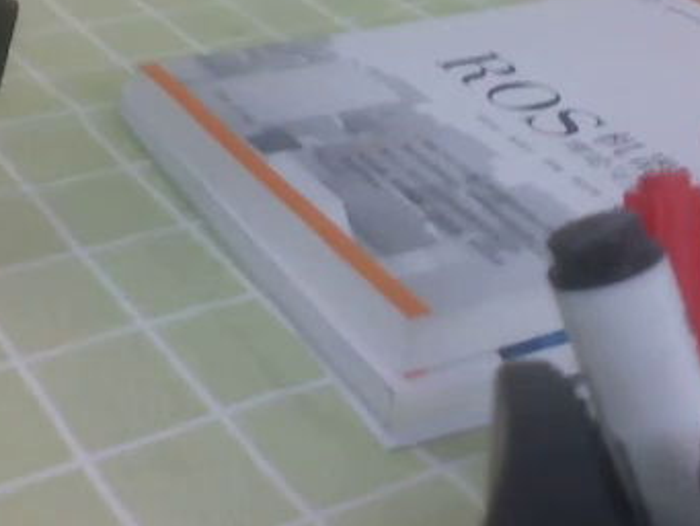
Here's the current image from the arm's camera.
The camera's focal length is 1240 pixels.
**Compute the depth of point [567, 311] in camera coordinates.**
Roughly 16.5 cm.

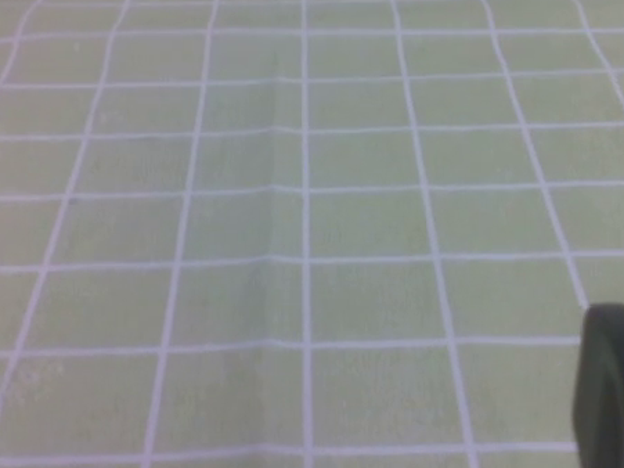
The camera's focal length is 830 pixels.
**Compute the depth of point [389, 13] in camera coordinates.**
Roughly 43.8 cm.

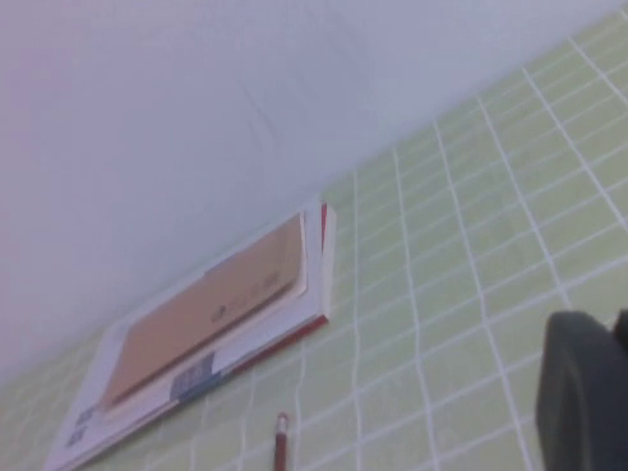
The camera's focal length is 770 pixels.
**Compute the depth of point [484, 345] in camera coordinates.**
Roughly 45.8 cm.

